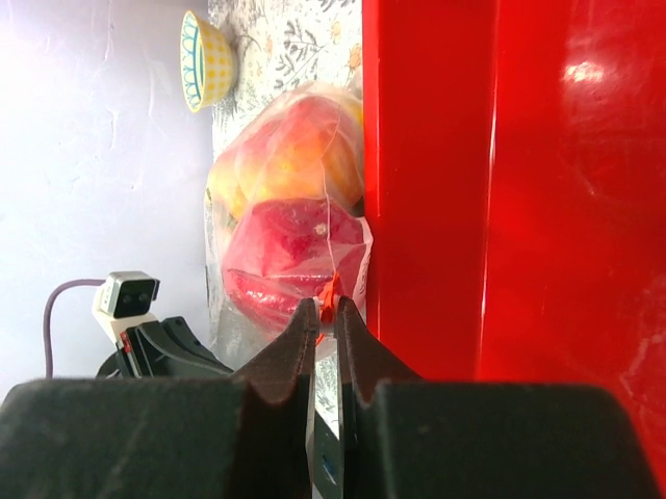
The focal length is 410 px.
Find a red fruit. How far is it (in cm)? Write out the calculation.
Position in the image: (278, 264)
Edges: (225, 289), (361, 220)
Size in the image = sqrt((361 - 225)^2 + (289 - 220)^2) = 153 px
Real size ≈ 7.5 cm
Distance = focal length * real size / size in the image = 410 * 7.5 / 153 = 20.1 cm
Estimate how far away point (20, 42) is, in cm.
53.6
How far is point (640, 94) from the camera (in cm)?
16.4
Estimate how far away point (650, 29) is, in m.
0.158
